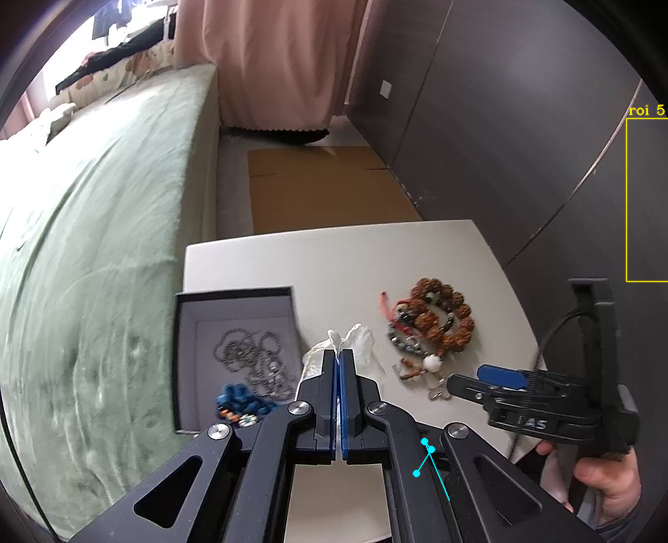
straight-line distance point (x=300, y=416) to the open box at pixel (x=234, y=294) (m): 0.151
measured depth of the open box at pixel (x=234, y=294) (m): 0.202
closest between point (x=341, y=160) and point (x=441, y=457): point (x=441, y=457)
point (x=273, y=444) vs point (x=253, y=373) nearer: point (x=273, y=444)
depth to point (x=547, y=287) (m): 0.518
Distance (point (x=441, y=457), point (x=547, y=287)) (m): 0.709
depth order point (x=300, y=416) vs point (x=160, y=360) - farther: point (x=160, y=360)
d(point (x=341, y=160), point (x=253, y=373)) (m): 1.168
